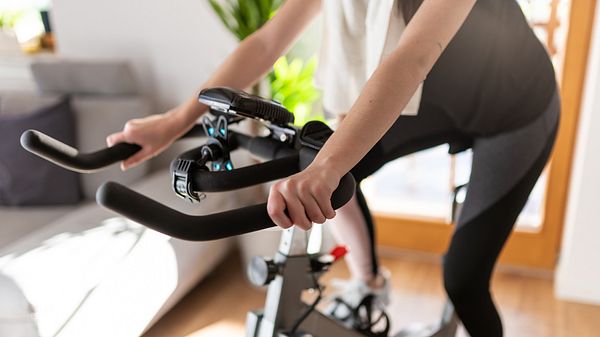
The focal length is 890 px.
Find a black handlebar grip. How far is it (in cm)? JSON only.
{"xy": [198, 223], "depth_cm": 102.1}
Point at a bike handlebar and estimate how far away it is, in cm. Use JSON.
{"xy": [198, 181], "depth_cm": 112.4}
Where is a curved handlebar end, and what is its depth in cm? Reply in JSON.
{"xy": [74, 155], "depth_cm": 125.3}
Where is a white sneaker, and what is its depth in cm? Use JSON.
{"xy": [357, 295], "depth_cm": 175.1}
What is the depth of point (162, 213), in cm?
101.3
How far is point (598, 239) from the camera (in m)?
2.09
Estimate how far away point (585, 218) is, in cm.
207.5
